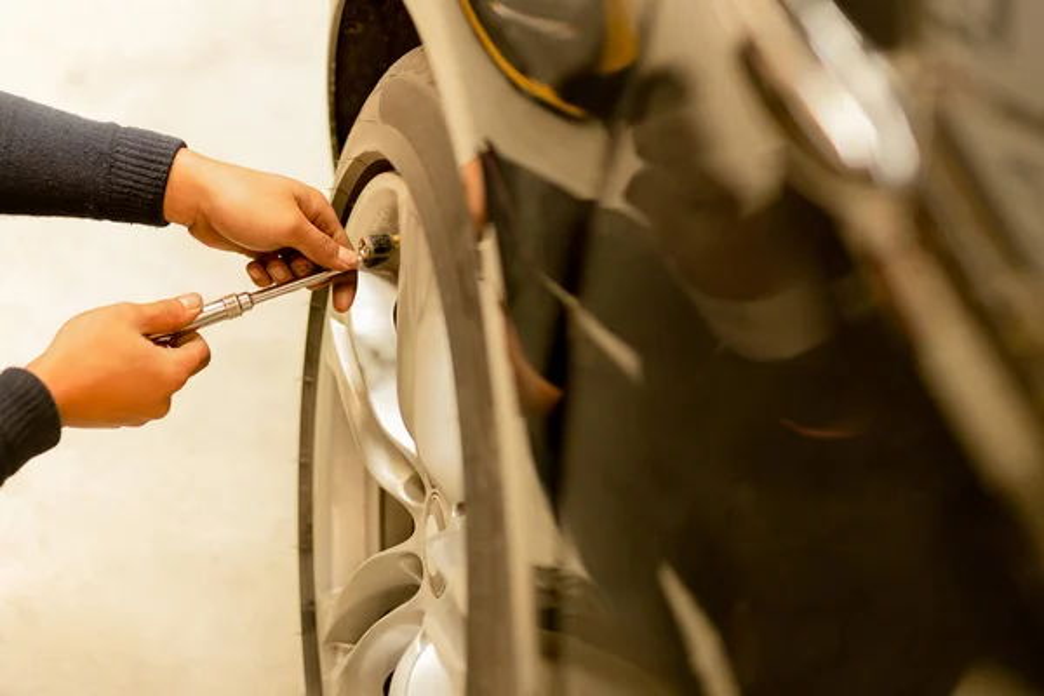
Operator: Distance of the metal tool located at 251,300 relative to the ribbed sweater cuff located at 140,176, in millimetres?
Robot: Straight line: 158 millimetres.
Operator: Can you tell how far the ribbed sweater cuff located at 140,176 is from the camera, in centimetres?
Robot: About 121.0 centimetres from the camera.
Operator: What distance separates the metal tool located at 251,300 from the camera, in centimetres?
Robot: 114.1 centimetres from the camera.
